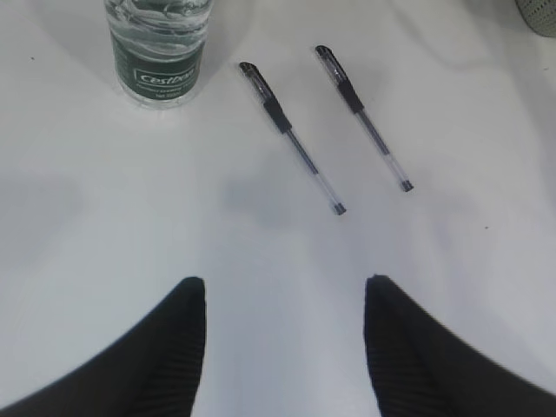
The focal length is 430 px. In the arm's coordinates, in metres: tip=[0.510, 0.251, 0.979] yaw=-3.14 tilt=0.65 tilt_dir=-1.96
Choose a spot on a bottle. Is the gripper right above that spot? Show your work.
Bottle: at (159, 52)
Going straight down, the gripper lands at: (203, 299)
Gap right in the image ≈ -0.043 m
Gap up in the image ≈ 0.142 m
Image right, in the arm's axes = (cos(yaw), sin(yaw)) = (cos(-3.14), sin(-3.14)) = (-1.000, -0.002)
Image up, in the arm's axes = (-sin(yaw), cos(yaw)) = (0.002, -1.000)
Move = gap right * image right + gap up * image up = -0.043 * (-1.000, -0.002) + 0.142 * (0.002, -1.000) = (0.043, -0.142) m
Goal = tip + move = (0.510, 0.251) + (0.043, -0.142) = (0.553, 0.109) m
Distance to move = sqrt(0.043^2 + (-0.142)^2) = 0.148 m
Lined up (within 0.02 m)? 0.148 >= 0.02, so no
